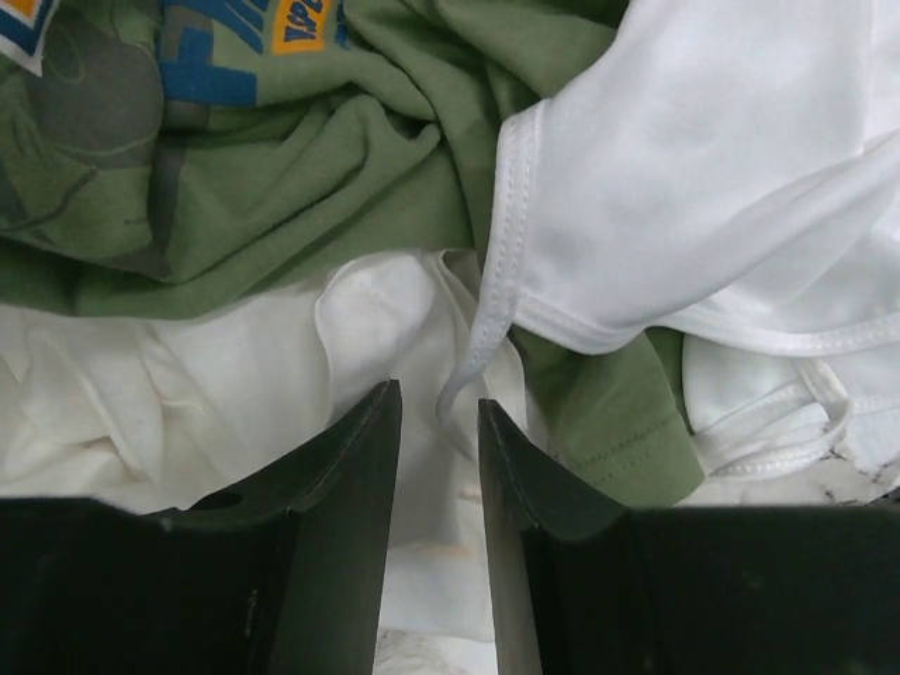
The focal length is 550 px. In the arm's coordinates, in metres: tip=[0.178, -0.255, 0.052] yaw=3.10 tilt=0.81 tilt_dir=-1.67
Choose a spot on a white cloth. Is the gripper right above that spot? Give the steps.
White cloth: pixel (142, 415)
Where the gripper would land: (429, 410)
Gap right in the image ~ -0.075 m
Gap up in the image ~ 0.000 m
Image right, in the arm's axes = (cos(yaw), sin(yaw)) = (cos(3.10), sin(3.10)) = (-0.999, 0.042)
Image up, in the arm's axes = (-sin(yaw), cos(yaw)) = (-0.042, -0.999)
Move = gap right * image right + gap up * image up = -0.075 * (-0.999, 0.042) + 0.000 * (-0.042, -0.999) = (0.075, -0.003) m
Goal = tip + move = (0.178, -0.255) + (0.075, -0.003) = (0.253, -0.258) m
Distance to move = sqrt(0.075**2 + (-0.003)**2) = 0.075 m
Lined up (within 0.02 m)? 0.075 >= 0.02, so no
